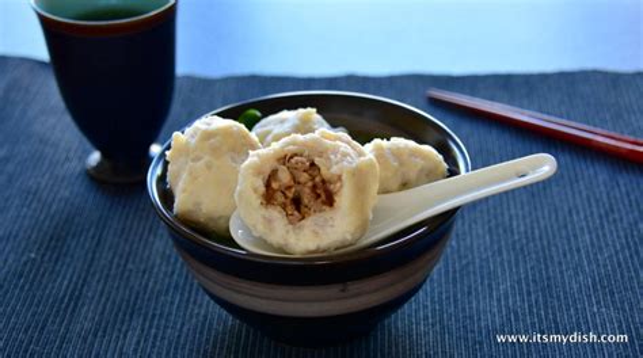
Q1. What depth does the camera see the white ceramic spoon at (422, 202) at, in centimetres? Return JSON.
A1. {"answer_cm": 54.0}

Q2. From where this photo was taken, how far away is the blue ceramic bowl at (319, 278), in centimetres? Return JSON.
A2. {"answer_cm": 51.1}

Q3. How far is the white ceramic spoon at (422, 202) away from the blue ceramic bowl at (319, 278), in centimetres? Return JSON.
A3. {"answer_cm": 5.8}

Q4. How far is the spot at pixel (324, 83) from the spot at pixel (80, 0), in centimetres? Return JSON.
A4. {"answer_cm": 14.9}

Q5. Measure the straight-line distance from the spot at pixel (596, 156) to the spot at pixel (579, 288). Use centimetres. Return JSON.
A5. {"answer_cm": 11.4}

